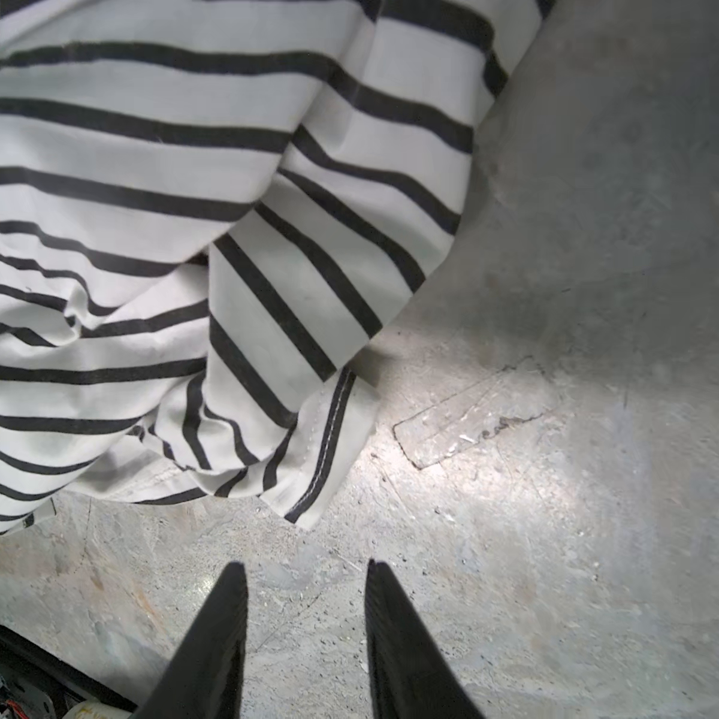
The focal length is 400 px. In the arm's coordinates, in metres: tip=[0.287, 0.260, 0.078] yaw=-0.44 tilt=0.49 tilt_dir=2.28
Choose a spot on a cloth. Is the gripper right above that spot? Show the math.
Cloth: at (310, 498)
Where the gripper would land: (377, 447)
Gap right in the picture ≈ -0.020 m
Gap up in the picture ≈ -0.016 m
Picture right, in the arm's axes = (cos(yaw), sin(yaw)) = (cos(-0.44), sin(-0.44)) = (0.905, -0.426)
Picture up, in the arm's axes = (-sin(yaw), cos(yaw)) = (0.426, 0.905)
Move = gap right · picture right + gap up · picture up = -0.020 · (0.905, -0.426) + (-0.016) · (0.426, 0.905) = (-0.025, -0.006) m
Target = tip + move = (0.287, 0.260) + (-0.025, -0.006) = (0.262, 0.254) m
Distance to move = √((-0.025)² + (-0.006)²) = 0.026 m
Lined up (within 0.02 m)? 0.026 ≥ 0.02, so no
